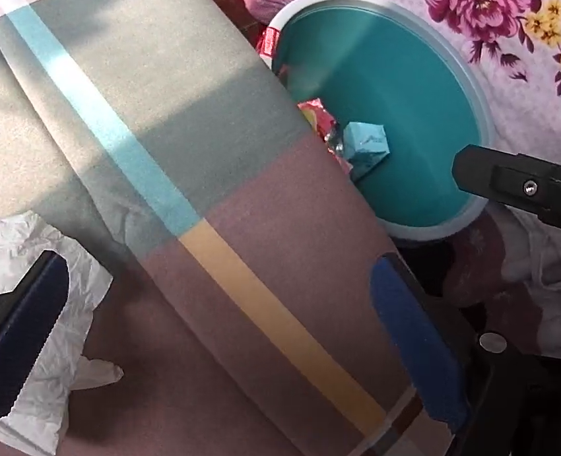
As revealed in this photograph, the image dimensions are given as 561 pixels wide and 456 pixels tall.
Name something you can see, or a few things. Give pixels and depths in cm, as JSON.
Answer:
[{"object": "table", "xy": [109, 90], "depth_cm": 17.6}]

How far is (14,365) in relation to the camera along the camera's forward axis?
0.07m

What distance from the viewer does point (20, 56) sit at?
0.16 meters

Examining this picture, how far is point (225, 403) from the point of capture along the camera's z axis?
162 mm

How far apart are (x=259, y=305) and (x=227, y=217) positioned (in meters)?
0.04

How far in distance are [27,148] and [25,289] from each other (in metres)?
0.10

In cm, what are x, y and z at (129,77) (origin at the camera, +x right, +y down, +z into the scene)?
(-7.5, -7.4, 18.2)

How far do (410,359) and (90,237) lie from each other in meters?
0.13

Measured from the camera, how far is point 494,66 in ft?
1.26

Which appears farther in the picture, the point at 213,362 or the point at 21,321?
the point at 213,362

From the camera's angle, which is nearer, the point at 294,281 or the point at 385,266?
the point at 385,266

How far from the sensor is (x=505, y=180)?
0.443ft

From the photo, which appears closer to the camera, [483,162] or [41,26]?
[483,162]

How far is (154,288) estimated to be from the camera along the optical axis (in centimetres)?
16.4

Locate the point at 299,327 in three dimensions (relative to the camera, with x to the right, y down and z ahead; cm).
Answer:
(0.9, 4.5, 18.1)

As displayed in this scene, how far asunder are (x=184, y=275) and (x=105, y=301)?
0.117 ft

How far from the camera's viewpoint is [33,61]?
164mm

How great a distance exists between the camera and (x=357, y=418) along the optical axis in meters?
0.18
